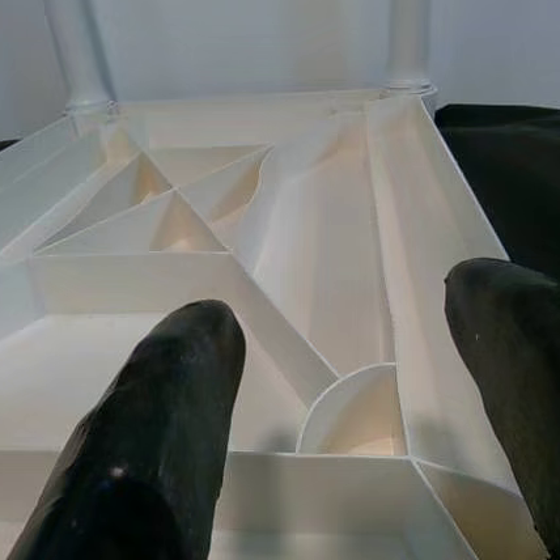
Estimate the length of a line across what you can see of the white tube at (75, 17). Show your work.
True size ≈ 3.8 cm
Edge pixels: (50, 23), (91, 14)
Size in pixels = √((91 − 50)² + (23 − 14)²) = 42 px
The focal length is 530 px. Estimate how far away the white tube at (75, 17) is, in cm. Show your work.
Distance = focal length × true size ÷ size in pixels = 530 × 3.8 ÷ 42 = 48.0 cm
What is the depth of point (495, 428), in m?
0.084
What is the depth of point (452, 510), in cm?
12.5
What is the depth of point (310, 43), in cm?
52.9
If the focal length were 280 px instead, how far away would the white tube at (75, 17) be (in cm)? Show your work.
Distance = focal length × true size ÷ size in pixels = 280 × 3.8 ÷ 42 = 25.3 cm
